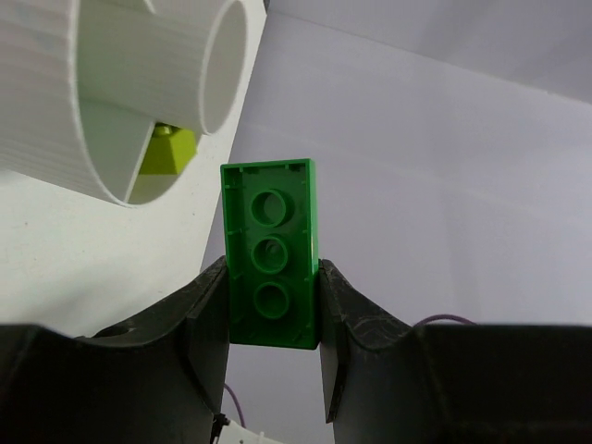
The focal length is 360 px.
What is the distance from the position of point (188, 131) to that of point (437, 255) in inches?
29.52

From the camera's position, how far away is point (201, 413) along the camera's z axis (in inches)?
3.47

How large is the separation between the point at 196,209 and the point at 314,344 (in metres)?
0.54

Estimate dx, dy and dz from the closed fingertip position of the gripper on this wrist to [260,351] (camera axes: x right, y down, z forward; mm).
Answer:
(-64, 290, 730)

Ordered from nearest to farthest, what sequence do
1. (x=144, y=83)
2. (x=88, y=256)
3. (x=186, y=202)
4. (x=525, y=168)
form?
(x=144, y=83) < (x=88, y=256) < (x=186, y=202) < (x=525, y=168)

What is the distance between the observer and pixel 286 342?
0.409 ft

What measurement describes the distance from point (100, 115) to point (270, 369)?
2.707 feet

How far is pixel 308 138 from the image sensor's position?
0.81m

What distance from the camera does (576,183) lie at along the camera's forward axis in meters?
0.79

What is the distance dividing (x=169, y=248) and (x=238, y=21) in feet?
1.39

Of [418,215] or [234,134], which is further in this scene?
[418,215]

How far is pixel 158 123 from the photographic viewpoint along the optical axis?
0.566 ft

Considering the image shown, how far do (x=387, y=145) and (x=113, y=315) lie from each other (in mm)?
634

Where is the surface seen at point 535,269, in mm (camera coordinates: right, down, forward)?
(560, 101, 817)

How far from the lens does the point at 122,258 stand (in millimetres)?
392

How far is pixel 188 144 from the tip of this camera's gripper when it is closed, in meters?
0.09

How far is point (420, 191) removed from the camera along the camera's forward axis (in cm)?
80.8

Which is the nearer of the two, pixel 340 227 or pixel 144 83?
pixel 144 83

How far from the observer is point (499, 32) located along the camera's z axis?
61.4 cm

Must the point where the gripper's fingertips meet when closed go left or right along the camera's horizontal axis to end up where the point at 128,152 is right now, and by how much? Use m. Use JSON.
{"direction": "left", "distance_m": 0.067}

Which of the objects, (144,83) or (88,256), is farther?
(88,256)

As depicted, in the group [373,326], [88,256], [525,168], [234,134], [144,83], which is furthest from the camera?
[525,168]

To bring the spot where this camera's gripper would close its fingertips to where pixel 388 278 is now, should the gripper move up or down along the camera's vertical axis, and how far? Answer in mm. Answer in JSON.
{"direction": "down", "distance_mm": 107}

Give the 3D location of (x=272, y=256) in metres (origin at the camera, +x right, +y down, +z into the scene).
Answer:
(-0.006, 0.011, 0.127)

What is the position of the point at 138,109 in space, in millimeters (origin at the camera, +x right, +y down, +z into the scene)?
(-66, -51, 159)

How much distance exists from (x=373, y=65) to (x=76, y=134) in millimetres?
775

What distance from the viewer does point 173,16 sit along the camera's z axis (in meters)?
0.14
